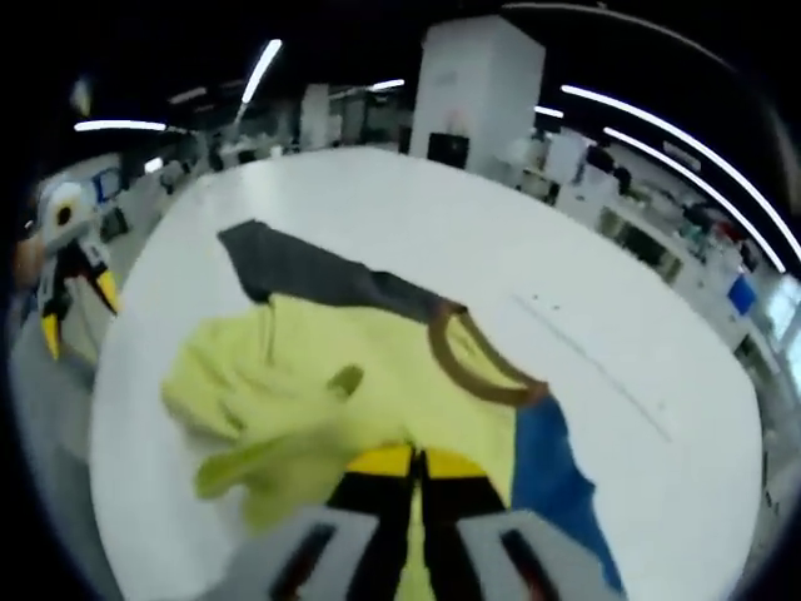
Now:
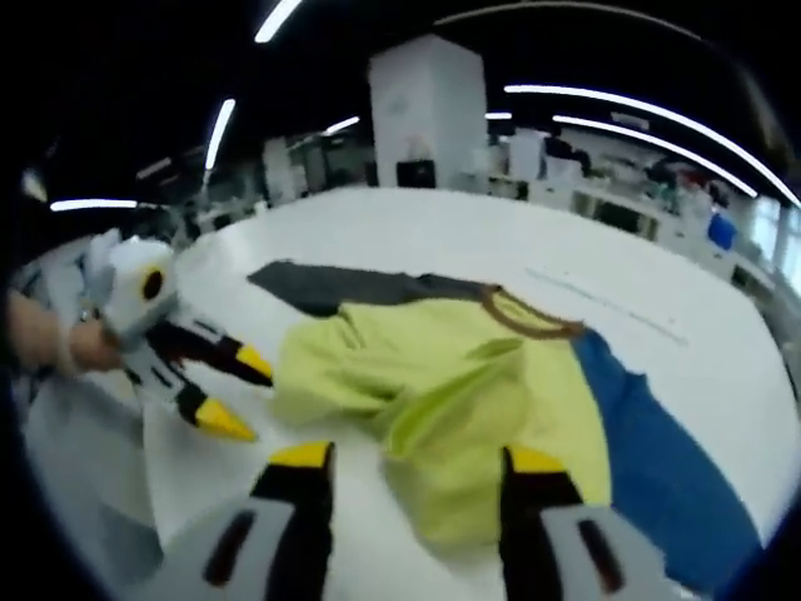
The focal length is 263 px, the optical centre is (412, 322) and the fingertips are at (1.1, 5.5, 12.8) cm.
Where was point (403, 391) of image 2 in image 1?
[248, 427]
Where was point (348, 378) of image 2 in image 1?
[217, 387]
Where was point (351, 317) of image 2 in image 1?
[275, 311]
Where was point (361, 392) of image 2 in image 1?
[219, 409]
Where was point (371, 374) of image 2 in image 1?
[234, 393]
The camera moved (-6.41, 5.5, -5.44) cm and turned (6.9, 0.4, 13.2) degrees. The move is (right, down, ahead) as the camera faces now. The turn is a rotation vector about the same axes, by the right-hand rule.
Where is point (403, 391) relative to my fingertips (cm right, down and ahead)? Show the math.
Same point in image 1: (248, 427)
Lens distortion: too large to triangulate
Depth ~ 17.0 cm
Right of the camera = (x - centre x) * depth / focal length = (403 - 412) * 17.0 / 263 = -0.6 cm
Down from the camera = (y - centre y) * depth / focal length = (391 - 322) * 17.0 / 263 = 4.5 cm
Offset = (right, down, depth) - fingertips = (-0.6, 4.5, 17.0) - (1.1, 5.5, 12.8) = (-1.7, -1.0, 4.2) cm
If I closed now, would that point be between the fingertips? no
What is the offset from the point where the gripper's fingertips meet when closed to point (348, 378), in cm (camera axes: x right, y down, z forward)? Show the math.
Same point in image 1: (217, 387)
Lens distortion: too large to triangulate
Depth ~ 18.8 cm
Right of the camera ~ -4.7 cm
Down from the camera ~ 4.2 cm
Offset = (right, down, depth) - fingertips = (-4.7, 4.2, 18.8) - (1.1, 5.5, 12.8) = (-5.8, -1.3, 6.0) cm
If I closed now, would that point be between the fingertips? no
